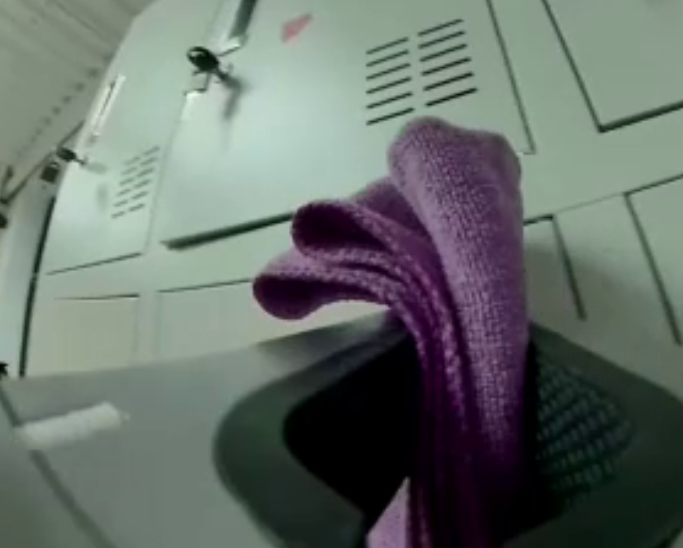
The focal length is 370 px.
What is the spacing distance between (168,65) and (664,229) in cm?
48.9

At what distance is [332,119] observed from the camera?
0.215 meters

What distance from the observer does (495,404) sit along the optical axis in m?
0.089

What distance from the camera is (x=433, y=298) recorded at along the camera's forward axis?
3.62 inches

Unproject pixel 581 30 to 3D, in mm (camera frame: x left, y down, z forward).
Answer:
(-116, -117, 129)

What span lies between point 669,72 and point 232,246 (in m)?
0.265

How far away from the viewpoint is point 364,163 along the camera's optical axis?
7.69 inches

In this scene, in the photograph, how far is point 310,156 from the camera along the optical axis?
21.9cm

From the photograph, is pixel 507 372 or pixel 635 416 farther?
pixel 507 372

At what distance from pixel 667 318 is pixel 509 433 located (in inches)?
3.02

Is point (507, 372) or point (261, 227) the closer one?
point (507, 372)

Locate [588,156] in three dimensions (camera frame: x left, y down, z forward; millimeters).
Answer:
(-102, -44, 126)

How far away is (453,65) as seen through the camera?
0.565 feet

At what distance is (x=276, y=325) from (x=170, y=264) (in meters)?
0.119

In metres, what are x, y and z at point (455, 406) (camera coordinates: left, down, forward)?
(-0.027, 0.035, 0.096)

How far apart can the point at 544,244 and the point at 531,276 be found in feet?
0.046

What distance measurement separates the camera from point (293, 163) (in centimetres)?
22.6

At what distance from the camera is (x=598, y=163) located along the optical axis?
124 millimetres

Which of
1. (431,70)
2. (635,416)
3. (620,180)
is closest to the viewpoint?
(635,416)

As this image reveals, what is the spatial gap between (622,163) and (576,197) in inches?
1.00

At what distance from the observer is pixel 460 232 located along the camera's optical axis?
88 mm

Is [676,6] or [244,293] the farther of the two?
[244,293]

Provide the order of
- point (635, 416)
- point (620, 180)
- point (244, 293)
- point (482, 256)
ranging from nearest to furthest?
point (635, 416), point (482, 256), point (620, 180), point (244, 293)
